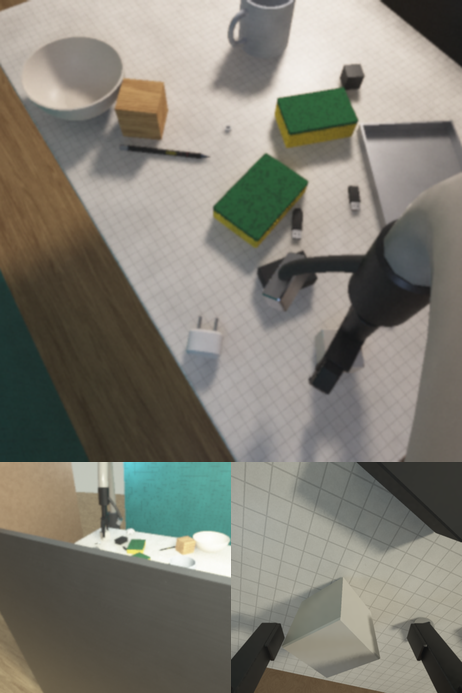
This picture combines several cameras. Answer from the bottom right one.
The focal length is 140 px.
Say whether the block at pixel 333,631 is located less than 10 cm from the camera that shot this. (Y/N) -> Y
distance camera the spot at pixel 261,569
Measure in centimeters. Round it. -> Estimated at 10 cm.
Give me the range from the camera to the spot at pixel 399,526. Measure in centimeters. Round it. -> Around 8 cm.
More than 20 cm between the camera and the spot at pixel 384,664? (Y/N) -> N
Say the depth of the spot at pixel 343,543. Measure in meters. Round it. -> 0.09 m, roughly.
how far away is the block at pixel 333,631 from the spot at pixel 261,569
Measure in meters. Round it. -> Close to 0.07 m.
